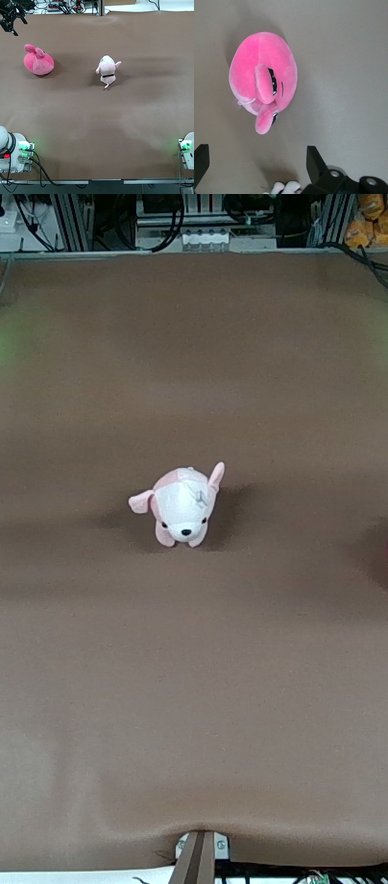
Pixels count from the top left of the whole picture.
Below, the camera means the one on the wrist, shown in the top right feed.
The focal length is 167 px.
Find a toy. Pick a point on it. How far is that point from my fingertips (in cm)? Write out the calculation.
Where the fingertips would meet: pixel (258, 155), depth ~ 16.4 cm
Toy: pixel (263, 78), depth ~ 25.0 cm
Forward = object depth - fingertip depth = 25.0 - 16.4 = 8.6 cm
Right of the fingertips ~ 0.3 cm
Down from the fingertips ~ -8.4 cm
Distance = sqrt(forward**2 + right**2 + down**2) = sqrt(8.6**2 + 0.3**2 + (-8.4)**2) = 12.0 cm
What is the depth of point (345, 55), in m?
0.386
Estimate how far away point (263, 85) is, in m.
0.249
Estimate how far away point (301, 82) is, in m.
0.425
